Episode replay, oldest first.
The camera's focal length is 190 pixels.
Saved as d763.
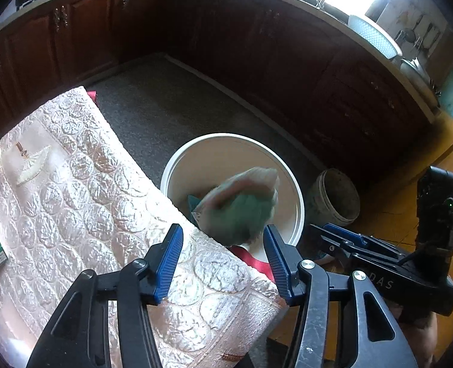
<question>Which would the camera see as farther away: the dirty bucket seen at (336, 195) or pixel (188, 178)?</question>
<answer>The dirty bucket seen at (336, 195).</answer>
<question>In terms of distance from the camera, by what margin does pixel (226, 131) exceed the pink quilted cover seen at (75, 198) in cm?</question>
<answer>87.9 centimetres.</answer>
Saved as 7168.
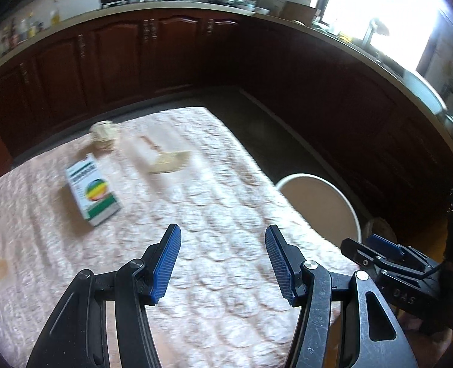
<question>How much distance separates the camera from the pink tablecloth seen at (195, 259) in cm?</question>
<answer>19.9 centimetres.</answer>
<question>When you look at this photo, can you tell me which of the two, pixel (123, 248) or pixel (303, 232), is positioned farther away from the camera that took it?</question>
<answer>Pixel (303, 232).</answer>
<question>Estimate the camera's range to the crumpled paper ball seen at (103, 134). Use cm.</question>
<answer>24.3 centimetres.</answer>
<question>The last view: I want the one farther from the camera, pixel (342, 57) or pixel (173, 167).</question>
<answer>Pixel (342, 57).</answer>
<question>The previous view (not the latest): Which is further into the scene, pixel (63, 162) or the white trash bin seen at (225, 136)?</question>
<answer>The white trash bin seen at (225, 136).</answer>
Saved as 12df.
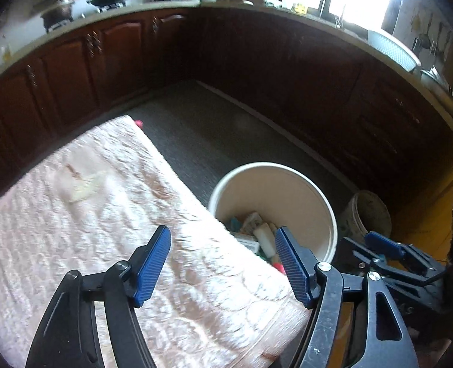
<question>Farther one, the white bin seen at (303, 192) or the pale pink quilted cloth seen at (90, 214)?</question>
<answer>The white bin.</answer>
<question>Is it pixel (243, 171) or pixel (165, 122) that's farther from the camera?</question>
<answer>Pixel (165, 122).</answer>
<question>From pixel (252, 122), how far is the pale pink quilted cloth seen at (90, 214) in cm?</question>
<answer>121.5 centimetres.</answer>
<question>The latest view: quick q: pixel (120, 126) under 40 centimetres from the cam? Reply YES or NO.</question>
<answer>YES.</answer>
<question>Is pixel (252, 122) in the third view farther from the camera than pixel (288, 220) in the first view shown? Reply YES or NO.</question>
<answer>YES.</answer>
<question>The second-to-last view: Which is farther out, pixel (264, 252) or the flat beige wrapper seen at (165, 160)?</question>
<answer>The flat beige wrapper seen at (165, 160).</answer>
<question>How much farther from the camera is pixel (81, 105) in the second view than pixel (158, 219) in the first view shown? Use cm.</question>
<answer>70.0 centimetres.</answer>
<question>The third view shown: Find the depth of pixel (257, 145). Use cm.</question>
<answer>112.8 centimetres.</answer>
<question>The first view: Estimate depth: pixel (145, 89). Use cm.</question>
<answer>103.6 centimetres.</answer>
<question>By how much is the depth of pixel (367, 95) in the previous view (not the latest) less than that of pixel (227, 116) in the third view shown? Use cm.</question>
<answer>55.9 centimetres.</answer>
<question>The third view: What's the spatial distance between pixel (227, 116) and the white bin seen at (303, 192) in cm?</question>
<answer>100.3 centimetres.</answer>
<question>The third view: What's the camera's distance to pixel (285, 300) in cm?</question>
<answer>13.6 centimetres.</answer>
